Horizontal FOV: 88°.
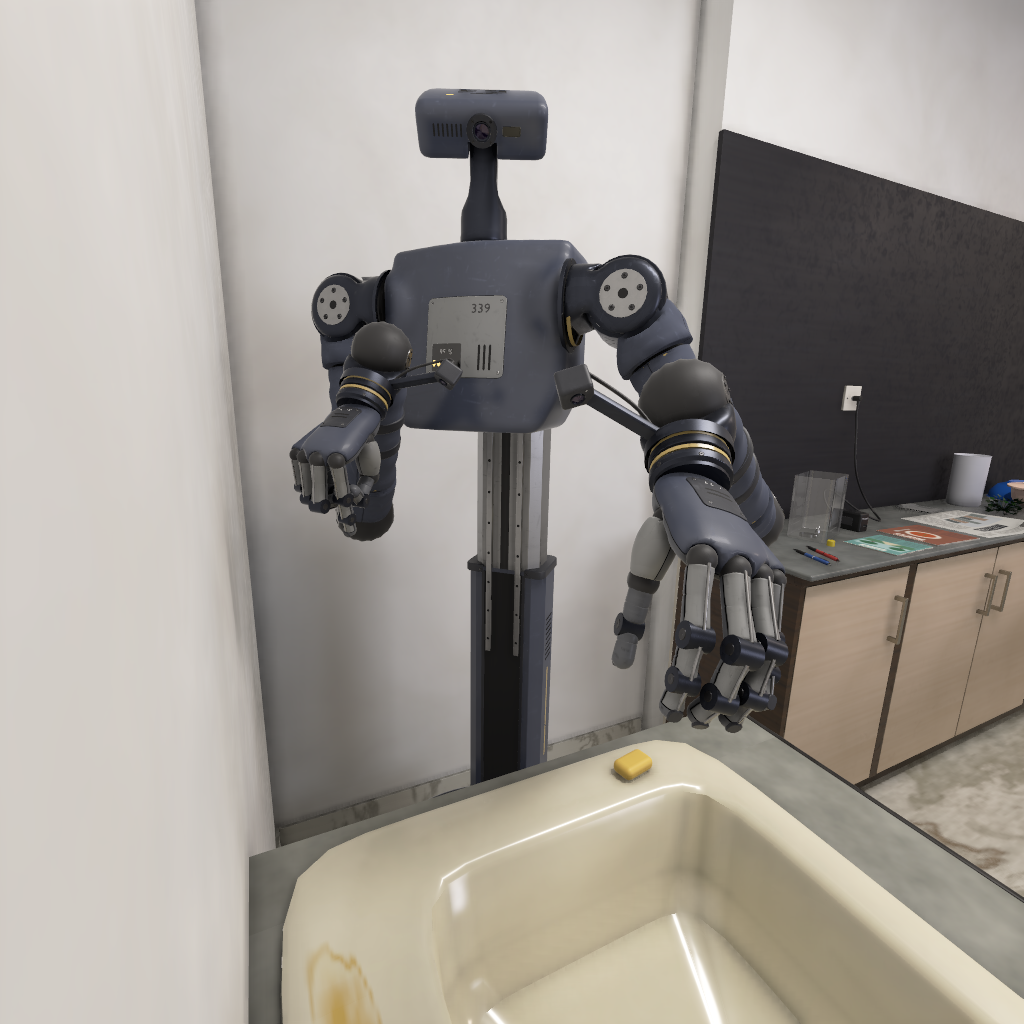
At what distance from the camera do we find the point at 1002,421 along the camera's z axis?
237.2 cm

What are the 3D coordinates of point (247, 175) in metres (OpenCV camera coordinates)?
(-0.552, -0.703, 1.106)

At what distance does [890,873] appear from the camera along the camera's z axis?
0.508m

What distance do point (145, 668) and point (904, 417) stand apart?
2.522m

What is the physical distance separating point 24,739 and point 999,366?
123.65 inches

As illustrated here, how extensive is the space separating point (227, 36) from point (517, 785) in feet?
4.731

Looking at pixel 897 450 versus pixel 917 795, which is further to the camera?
pixel 897 450

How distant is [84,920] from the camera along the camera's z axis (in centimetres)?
10.5

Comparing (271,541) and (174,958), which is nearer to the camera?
(174,958)

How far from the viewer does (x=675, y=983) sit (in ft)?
1.717

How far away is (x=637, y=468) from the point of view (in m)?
1.712

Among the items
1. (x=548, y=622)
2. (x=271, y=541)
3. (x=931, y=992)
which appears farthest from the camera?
(x=271, y=541)

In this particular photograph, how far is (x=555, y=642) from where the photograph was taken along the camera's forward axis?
171.5 centimetres

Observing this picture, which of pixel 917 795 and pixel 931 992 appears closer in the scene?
pixel 931 992

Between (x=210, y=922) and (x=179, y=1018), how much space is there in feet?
0.298

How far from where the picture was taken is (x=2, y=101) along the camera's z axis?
0.331ft

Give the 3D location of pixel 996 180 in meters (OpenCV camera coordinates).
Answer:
(1.842, -1.261, 2.014)

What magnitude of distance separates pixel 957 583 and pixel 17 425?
2.167m

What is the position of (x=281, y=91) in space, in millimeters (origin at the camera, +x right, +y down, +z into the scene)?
(-479, -874, 1101)

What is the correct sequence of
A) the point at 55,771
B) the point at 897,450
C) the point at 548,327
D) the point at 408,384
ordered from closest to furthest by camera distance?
the point at 55,771, the point at 408,384, the point at 548,327, the point at 897,450

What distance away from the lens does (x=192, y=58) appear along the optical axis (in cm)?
76.9

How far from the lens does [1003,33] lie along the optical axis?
1856 millimetres

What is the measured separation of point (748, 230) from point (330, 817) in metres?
2.052
